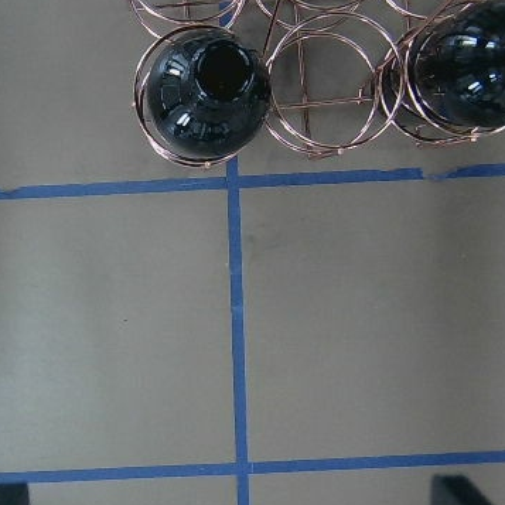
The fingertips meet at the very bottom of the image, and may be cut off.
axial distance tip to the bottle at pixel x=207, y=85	126 millimeters
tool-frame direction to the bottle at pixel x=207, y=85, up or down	up
